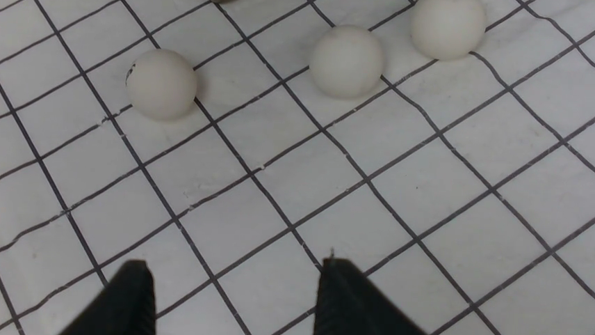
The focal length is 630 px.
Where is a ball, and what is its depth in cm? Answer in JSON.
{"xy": [160, 79], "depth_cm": 33.8}
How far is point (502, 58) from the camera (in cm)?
35.8
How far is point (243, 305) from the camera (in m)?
0.31
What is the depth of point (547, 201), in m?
0.32
